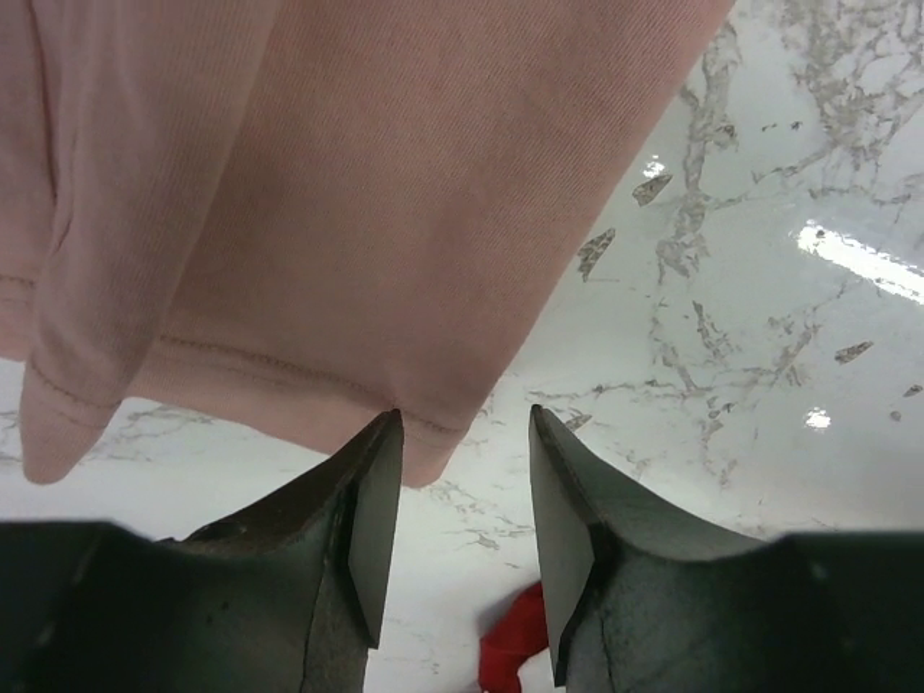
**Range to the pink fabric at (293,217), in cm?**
The estimated depth of the pink fabric at (293,217) from the camera is 12.6 cm.

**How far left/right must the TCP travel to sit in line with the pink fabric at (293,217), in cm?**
To line the gripper up with the pink fabric at (293,217), it needs to move 3.8 cm left.

